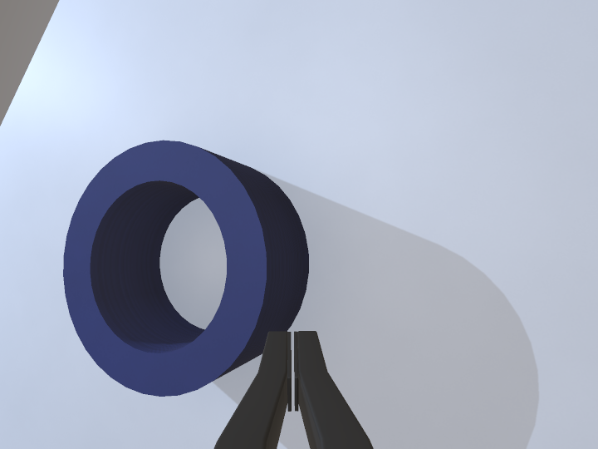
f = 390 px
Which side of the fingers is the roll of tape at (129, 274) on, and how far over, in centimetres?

8.7 centimetres left

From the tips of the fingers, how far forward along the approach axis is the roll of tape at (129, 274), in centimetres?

7.2 centimetres

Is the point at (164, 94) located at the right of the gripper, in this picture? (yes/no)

No

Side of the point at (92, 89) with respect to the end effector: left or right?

Left

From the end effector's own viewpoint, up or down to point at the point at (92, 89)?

Up

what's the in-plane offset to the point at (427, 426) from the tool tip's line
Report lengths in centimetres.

5.9 centimetres right, then 5.2 centimetres down

